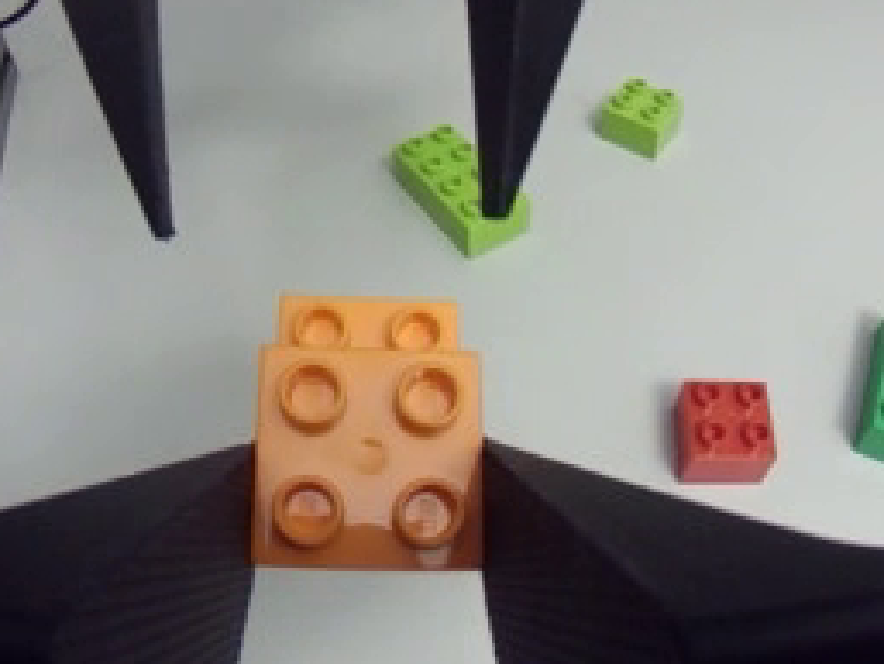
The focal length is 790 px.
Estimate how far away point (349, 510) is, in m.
0.11
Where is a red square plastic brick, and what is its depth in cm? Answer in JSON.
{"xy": [727, 431], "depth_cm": 23.8}
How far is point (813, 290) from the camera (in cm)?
29.9
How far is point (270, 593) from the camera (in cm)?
23.7
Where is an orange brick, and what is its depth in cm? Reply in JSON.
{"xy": [366, 414], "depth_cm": 11.2}
